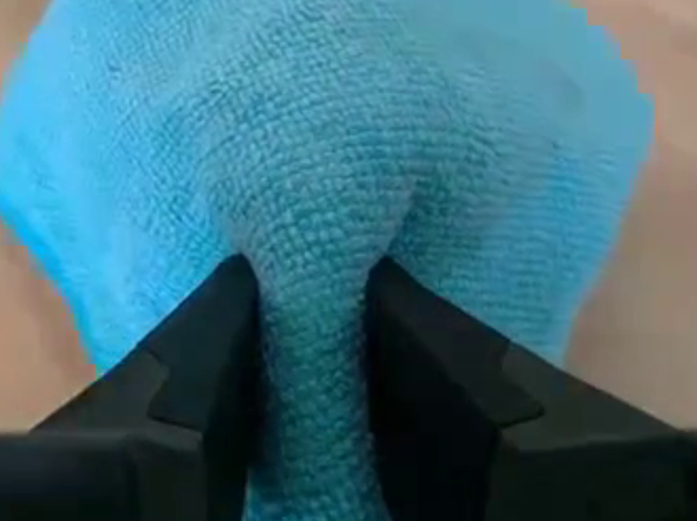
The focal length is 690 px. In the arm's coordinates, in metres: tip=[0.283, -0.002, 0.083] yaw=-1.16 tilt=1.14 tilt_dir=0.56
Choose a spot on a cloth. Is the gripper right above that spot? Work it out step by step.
Cloth: at (310, 286)
Going straight down, the gripper lands at: (315, 285)
Error right in the image ≈ 0.002 m
Error up in the image ≈ -0.008 m
Image right, in the arm's axes = (cos(yaw), sin(yaw)) = (cos(-1.16), sin(-1.16)) = (0.399, -0.917)
Image up, in the arm's axes = (-sin(yaw), cos(yaw)) = (0.917, 0.399)
Move = error right · image right + error up · image up = 0.002 · (0.399, -0.917) + (-0.008) · (0.917, 0.399) = (-0.007, -0.005) m
Goal = tip + move = (0.283, -0.002) + (-0.007, -0.005) = (0.276, -0.007) m
Distance to move = √((-0.007)² + (-0.005)²) = 0.009 m
Lined up (within 0.02 m)? 0.009 < 0.02, so yes
